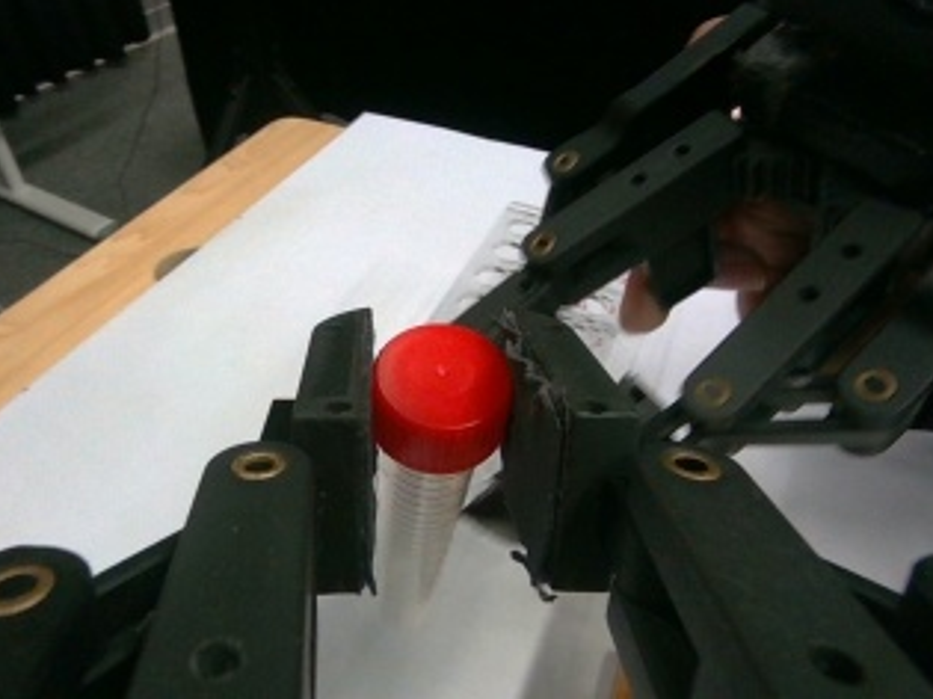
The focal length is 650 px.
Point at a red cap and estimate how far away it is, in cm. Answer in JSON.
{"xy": [442, 377], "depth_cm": 8.9}
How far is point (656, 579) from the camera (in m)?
0.07
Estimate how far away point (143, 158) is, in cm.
183.8
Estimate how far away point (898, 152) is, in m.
0.11
